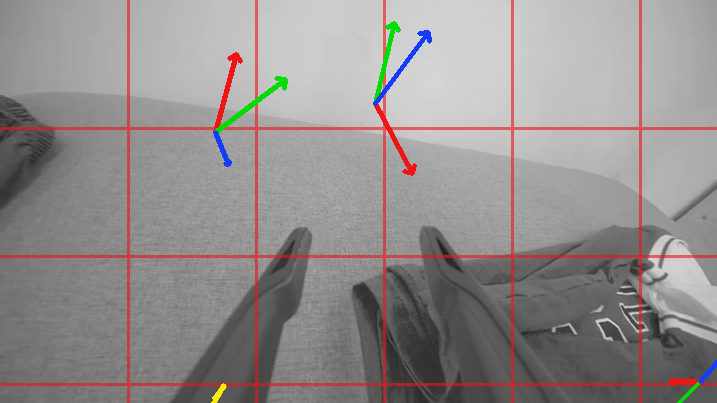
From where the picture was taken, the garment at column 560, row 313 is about 0.18 metres away.
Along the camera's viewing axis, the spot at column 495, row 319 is 0.06 metres out.
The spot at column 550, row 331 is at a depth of 0.18 metres.
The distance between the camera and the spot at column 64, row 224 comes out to 0.17 metres.
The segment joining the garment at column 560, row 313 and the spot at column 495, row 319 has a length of 0.16 metres.
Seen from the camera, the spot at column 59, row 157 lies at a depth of 0.21 metres.
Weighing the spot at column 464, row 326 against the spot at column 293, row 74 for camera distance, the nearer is the spot at column 464, row 326.
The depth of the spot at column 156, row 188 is 0.20 metres.
